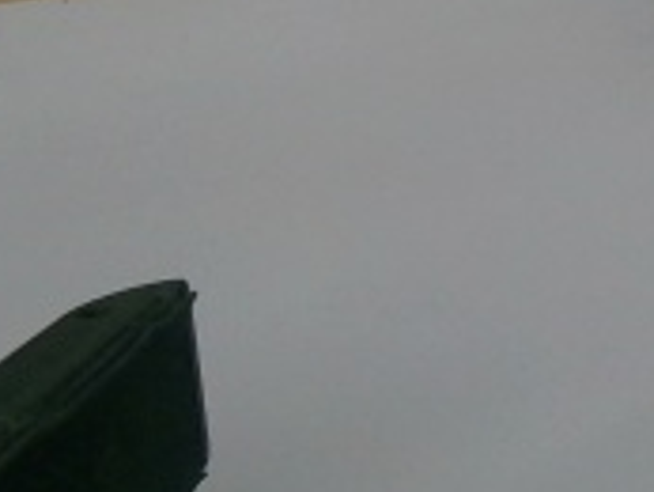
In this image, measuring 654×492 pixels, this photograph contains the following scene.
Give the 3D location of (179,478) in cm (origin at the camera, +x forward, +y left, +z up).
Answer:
(9.0, 1.5, -2.4)

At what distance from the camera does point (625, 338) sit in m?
0.203

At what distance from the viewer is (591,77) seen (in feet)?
1.044

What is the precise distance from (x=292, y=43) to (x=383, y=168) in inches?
4.01

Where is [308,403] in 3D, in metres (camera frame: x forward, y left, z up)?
(0.195, 0.004, -0.036)

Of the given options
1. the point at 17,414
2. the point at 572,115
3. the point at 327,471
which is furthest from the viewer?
the point at 572,115

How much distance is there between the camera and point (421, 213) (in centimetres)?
25.2

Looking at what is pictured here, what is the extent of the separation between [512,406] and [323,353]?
0.049 metres

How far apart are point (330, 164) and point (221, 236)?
4.8cm

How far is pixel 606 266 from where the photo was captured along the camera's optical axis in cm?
22.6

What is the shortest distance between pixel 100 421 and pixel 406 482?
109mm

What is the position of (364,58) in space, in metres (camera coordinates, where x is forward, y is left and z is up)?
(0.338, -0.016, 0.076)

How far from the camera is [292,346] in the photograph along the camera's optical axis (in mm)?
210

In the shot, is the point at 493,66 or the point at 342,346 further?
the point at 493,66

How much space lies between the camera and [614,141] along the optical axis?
0.916ft

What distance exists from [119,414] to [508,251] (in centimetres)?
17.0

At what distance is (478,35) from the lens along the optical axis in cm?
35.3

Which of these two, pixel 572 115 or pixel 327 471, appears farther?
pixel 572 115

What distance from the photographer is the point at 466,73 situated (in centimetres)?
32.5

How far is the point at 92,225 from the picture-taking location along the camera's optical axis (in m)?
0.257

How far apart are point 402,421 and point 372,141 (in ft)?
0.409

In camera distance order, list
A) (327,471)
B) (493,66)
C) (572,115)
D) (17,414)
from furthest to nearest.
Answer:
(493,66) > (572,115) > (327,471) > (17,414)
